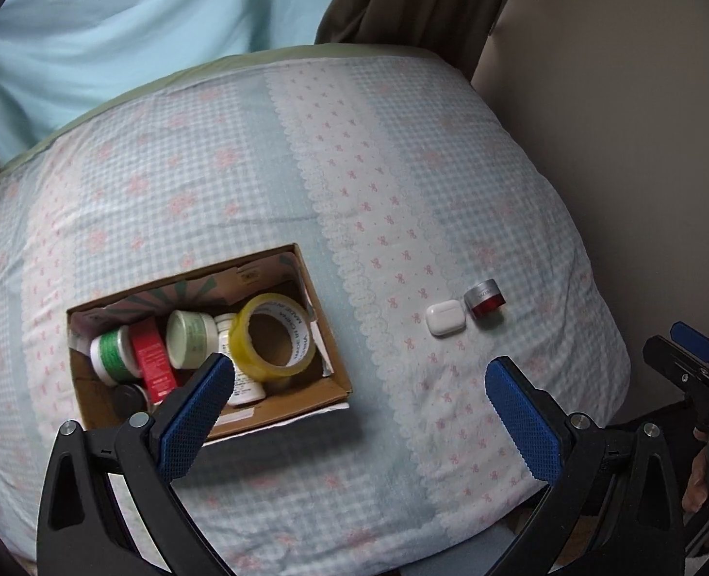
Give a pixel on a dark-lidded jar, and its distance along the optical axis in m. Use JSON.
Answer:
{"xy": [131, 397], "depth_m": 0.269}

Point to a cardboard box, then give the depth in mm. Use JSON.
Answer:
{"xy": [283, 406], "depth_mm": 281}

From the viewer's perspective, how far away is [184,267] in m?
0.375

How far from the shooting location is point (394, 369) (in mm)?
383

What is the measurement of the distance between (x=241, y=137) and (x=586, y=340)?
73.5 centimetres

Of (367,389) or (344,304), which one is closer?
(367,389)

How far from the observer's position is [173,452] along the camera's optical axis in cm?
6.6

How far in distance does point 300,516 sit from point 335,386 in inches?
7.76

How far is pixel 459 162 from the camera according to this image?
1.656 ft

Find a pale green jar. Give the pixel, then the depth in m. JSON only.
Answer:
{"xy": [191, 337], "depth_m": 0.289}

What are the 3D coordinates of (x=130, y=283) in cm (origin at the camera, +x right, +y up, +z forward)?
(-33.0, 0.2, 35.0)

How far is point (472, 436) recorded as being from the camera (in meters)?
0.363

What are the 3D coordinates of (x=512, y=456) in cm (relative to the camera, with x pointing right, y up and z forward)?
(23.7, -26.0, 35.6)

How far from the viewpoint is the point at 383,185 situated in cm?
46.3

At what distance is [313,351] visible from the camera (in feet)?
1.106

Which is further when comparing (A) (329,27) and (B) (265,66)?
(A) (329,27)

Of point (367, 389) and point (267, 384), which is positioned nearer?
point (267, 384)

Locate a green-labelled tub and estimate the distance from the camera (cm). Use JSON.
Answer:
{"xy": [111, 358], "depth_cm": 26.0}

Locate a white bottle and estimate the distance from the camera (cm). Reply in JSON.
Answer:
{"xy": [242, 392], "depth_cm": 30.4}

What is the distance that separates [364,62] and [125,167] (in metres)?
0.562

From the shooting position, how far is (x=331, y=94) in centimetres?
50.9

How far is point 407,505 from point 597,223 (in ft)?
2.504

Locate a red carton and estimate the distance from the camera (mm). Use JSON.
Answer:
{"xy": [153, 363], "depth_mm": 295}
